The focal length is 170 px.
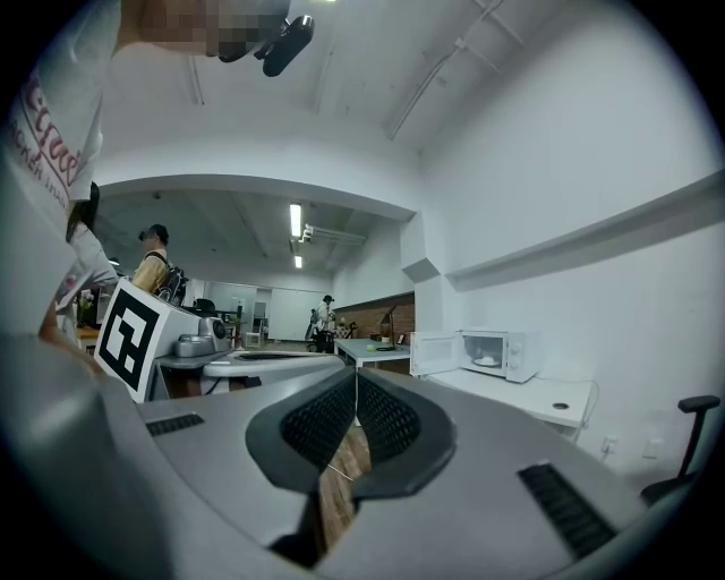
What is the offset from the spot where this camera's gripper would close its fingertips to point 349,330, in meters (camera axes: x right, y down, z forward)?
(-0.250, 1.002, 3.777)

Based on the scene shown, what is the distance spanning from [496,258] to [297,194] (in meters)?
1.682

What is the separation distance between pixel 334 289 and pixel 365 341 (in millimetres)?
4246

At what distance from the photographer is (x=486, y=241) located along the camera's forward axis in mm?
1048

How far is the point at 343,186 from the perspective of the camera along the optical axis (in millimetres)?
1392

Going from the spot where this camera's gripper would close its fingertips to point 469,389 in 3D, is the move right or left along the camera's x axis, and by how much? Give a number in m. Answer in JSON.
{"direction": "right", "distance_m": 0.522}

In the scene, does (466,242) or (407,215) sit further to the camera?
(407,215)

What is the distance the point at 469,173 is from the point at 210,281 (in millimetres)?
7456

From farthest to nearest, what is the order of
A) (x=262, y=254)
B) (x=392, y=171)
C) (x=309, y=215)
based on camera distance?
(x=262, y=254) → (x=309, y=215) → (x=392, y=171)

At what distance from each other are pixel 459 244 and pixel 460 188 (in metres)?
0.518

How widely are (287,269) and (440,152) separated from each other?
228.29 inches

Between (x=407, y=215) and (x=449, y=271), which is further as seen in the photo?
(x=407, y=215)

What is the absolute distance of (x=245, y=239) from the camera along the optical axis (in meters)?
4.842

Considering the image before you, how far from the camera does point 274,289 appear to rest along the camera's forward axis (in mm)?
5764

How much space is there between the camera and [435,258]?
1451 mm

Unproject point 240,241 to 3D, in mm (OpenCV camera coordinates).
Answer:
(-4009, -1440, 4965)

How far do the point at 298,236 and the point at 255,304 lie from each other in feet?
11.565

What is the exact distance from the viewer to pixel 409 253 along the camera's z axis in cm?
168.9

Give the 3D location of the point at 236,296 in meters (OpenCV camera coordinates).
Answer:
(-4.461, 0.411, 5.354)

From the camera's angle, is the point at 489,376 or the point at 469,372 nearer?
the point at 489,376

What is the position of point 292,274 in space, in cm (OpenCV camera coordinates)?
(-247.7, -37.1, 601.1)

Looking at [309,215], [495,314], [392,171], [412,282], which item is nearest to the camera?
[495,314]

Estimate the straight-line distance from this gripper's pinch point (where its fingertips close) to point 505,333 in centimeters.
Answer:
99.4

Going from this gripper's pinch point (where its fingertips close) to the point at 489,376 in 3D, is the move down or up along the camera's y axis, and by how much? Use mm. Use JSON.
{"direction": "down", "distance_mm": 460}

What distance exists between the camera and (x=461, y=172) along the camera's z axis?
1252 millimetres

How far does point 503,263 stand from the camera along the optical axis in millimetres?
1045

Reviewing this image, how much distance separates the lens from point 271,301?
222.29 inches
